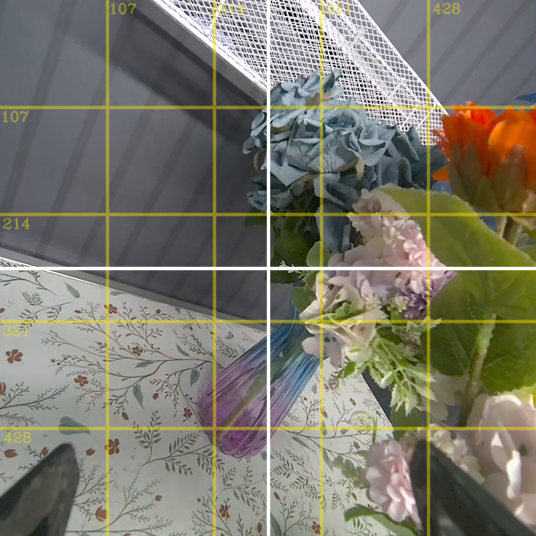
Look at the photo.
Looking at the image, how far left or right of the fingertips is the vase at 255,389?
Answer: 1.9 centimetres right
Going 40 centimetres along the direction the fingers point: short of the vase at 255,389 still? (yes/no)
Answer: No
